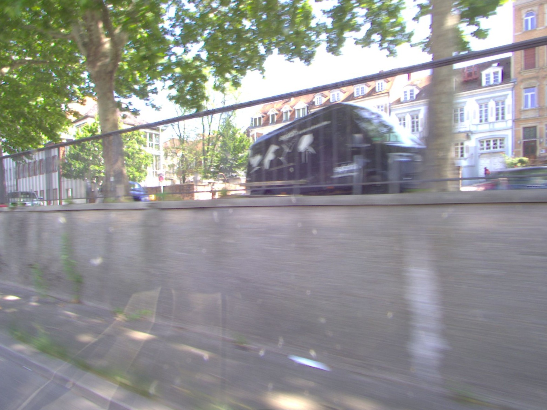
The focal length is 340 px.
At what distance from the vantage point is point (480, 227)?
2391 millimetres

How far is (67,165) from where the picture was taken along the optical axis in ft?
17.8

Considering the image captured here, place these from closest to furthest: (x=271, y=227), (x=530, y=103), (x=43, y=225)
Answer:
1. (x=530, y=103)
2. (x=271, y=227)
3. (x=43, y=225)

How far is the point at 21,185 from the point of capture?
631cm

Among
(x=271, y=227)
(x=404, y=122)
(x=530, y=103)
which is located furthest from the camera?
(x=271, y=227)

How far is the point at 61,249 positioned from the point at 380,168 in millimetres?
5757

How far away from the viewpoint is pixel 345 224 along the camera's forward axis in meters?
2.89

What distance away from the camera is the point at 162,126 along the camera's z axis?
4278mm

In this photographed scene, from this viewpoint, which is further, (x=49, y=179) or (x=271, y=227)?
(x=49, y=179)

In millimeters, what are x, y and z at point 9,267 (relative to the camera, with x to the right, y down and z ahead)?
(-5007, 1128, 6216)

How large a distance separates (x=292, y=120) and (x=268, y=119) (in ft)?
0.88

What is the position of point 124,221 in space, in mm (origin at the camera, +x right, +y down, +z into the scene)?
(-2006, 219, 4455)

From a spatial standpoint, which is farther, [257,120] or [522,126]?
[522,126]

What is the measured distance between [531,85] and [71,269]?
5679mm

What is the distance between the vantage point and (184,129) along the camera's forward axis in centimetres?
409

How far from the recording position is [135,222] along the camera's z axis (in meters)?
4.33

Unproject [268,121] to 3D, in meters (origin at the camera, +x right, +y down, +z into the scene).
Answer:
(-0.05, -0.82, 3.44)

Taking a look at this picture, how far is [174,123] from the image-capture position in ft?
13.8

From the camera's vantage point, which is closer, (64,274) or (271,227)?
(271,227)

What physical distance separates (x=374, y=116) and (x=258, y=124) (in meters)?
1.19

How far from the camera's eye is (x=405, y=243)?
103 inches

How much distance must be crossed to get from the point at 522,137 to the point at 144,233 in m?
40.6

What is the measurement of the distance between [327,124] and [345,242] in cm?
104
